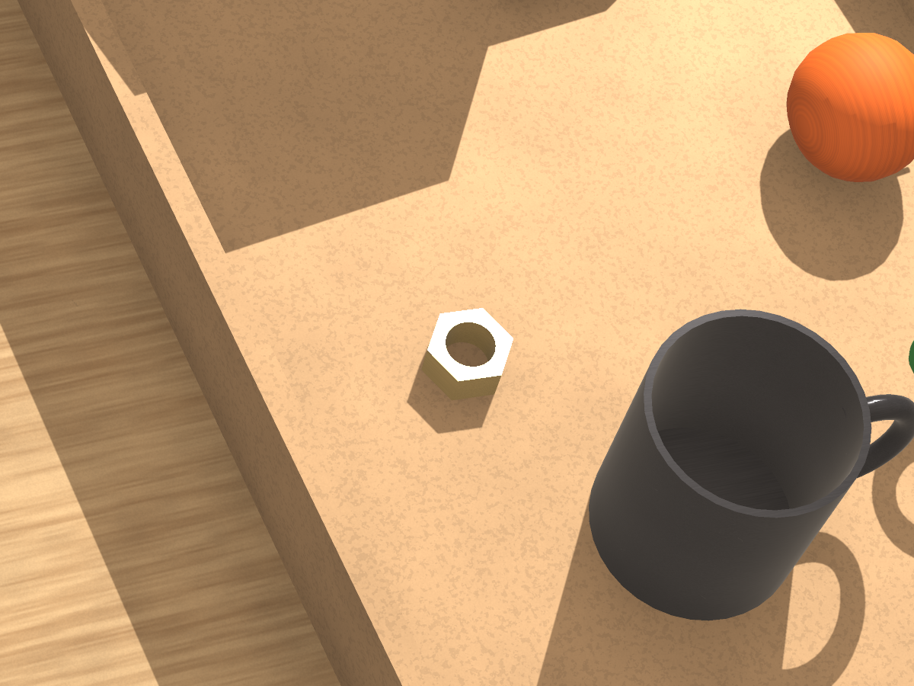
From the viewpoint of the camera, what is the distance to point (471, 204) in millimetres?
1004

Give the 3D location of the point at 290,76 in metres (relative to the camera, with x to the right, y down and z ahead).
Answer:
(-0.073, -0.118, 1.022)

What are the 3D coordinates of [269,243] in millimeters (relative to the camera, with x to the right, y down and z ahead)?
(-79, -42, 978)

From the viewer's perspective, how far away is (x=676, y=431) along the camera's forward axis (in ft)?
3.151

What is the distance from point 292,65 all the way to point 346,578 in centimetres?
28.4

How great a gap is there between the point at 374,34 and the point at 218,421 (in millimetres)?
210

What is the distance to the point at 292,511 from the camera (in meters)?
0.874

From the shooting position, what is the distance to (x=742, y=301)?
1.002 metres

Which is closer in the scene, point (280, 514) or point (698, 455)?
point (280, 514)

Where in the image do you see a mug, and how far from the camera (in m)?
(743, 446), 0.962 m

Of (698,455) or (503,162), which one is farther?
(503,162)

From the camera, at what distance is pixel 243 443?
908 millimetres

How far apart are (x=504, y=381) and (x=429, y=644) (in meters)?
0.123

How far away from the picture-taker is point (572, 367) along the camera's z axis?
3.190ft

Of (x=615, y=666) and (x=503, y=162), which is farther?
(x=503, y=162)

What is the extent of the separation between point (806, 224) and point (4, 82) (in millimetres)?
357

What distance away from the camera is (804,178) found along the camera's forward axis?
1040 millimetres

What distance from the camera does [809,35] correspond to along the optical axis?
1081mm
